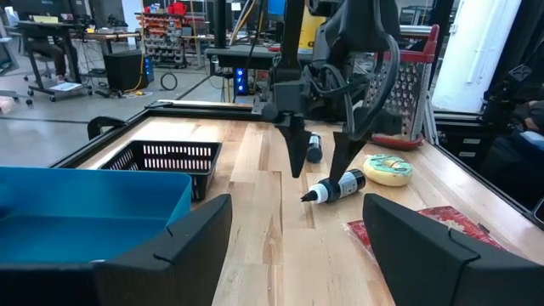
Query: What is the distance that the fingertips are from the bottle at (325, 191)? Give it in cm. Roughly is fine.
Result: Approximately 30 cm.
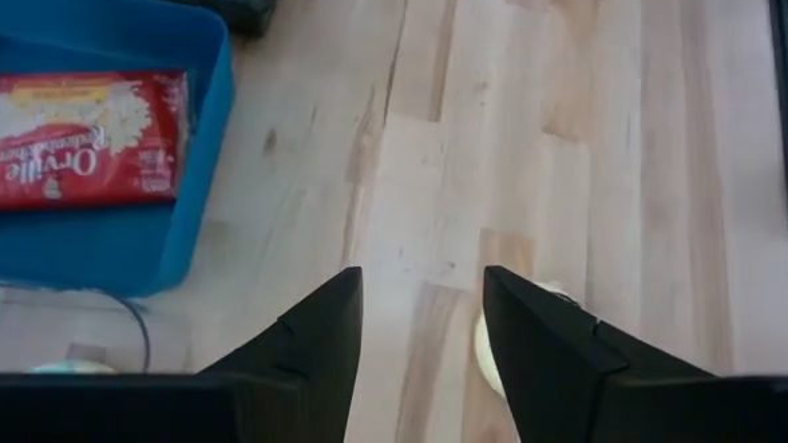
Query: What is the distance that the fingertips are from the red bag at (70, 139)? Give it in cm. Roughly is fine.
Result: Approximately 29 cm.
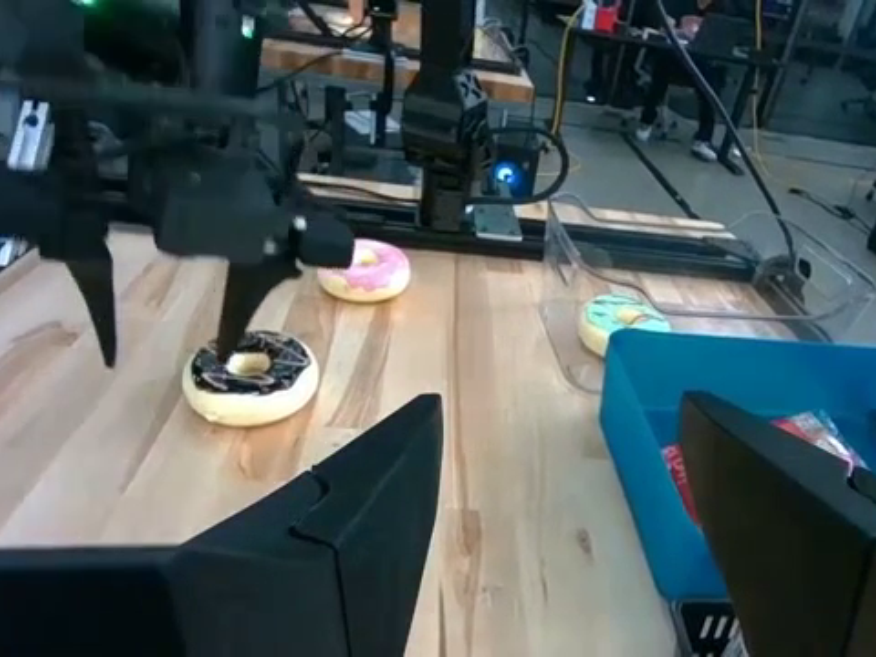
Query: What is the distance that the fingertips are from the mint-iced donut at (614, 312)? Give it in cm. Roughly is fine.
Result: Approximately 40 cm.
